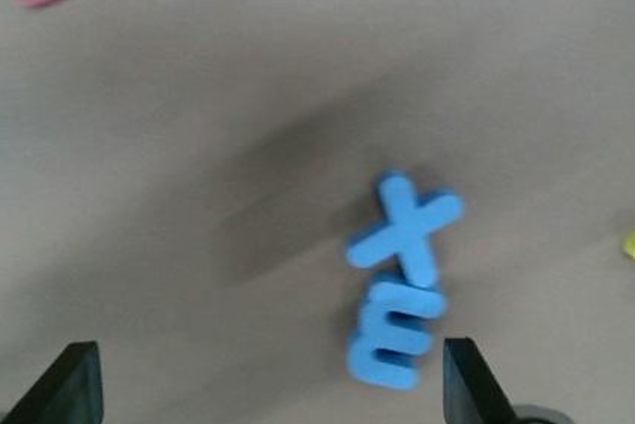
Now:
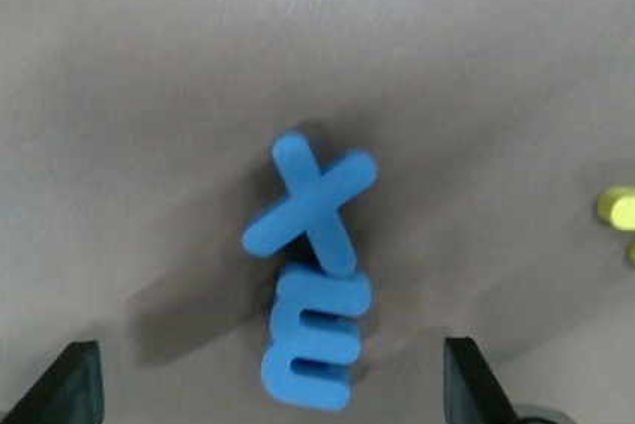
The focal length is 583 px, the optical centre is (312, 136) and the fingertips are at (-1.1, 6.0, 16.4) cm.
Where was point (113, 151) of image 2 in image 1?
[249, 174]
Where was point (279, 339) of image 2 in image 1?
[365, 333]
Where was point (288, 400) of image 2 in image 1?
[367, 380]
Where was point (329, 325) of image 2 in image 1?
[407, 324]
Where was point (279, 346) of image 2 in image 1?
[365, 338]
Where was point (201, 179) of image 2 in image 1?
[317, 201]
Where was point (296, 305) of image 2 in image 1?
[383, 308]
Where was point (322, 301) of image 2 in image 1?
[404, 305]
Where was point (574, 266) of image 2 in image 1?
[600, 289]
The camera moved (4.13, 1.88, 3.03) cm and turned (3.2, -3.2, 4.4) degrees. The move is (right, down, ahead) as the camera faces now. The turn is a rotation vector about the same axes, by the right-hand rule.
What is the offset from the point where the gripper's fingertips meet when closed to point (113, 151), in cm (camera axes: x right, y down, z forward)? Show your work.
Match in image 1: (249, 174)
Lens distortion: small
Corrected for the turn = (249, 174) rotated by (-3.2, 3.2, -4.4) degrees = (286, 210)
Parallax in x = 286 − 113 = 173 px
Pixels from centre = 286 − 312 = -26 px
Depth = (focal length × move right − pixels from centre × move ahead) ÷ parallax = (583 × 4.13 − (-26) × 3.03) ÷ 173 = (2407.79 − (-78.78)) ÷ 173 = 2486.57 ÷ 173 = 14.4 cm
Right of the camera = (x − centre x) × depth ÷ focal length = (113 − 312) × 14.4 ÷ 583 = -4.9 cm
Down from the camera = (y − centre y) × depth ÷ focal length = (151 − 136) × 14.4 ÷ 583 = 0.4 cm
Offset = (right, down, depth) − fingertips = (-4.9, 0.4, 14.4) − (-1.1, 6.0, 16.4) = (-3.8, -5.6, -2.0) cm
Would closing now pinch that exact spot? no
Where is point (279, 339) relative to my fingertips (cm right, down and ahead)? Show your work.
Match in image 1: (365, 333)
Lens distortion: small
Corrected for the turn = (365, 333) rotated by (-3.2, 3.2, -4.4) degrees = (416, 366)
Parallax in x = 416 − 279 = 137 px
Pixels from centre = 416 − 312 = 104 px
Depth = (focal length × move right − pixels from centre × move ahead) ÷ parallax = (583 × 4.13 − 104 × 3.03) ÷ 137 = (2407.79 − 315.12) ÷ 137 = 2092.67 ÷ 137 = 15.3 cm
Right of the camera = (x − centre x) × depth ÷ focal length = (279 − 312) × 15.3 ÷ 583 = -0.9 cm
Down from the camera = (y − centre y) × depth ÷ focal length = (339 − 136) × 15.3 ÷ 583 = 5.3 cm
Offset = (right, down, depth) − fingertips = (-0.9, 5.3, 15.3) − (-1.1, 6.0, 16.4) = (0.2, -0.7, -1.1) cm
Would closing now pinch that exact spot? yes
